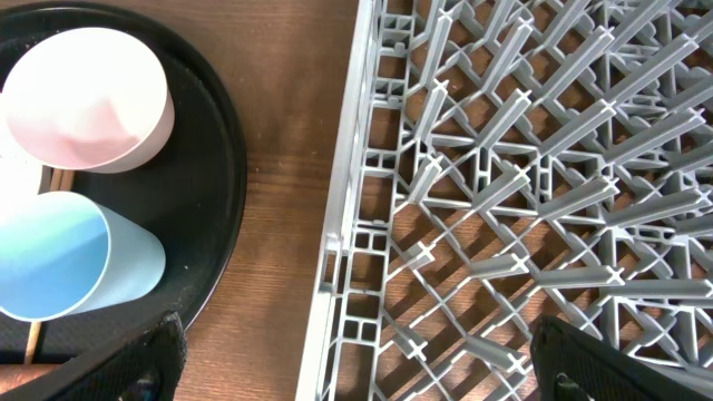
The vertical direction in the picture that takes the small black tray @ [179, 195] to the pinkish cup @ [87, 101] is up.
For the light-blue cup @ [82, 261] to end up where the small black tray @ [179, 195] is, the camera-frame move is 54mm to the right, 50mm up and 42mm forward.
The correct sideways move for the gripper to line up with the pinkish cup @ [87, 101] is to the left.
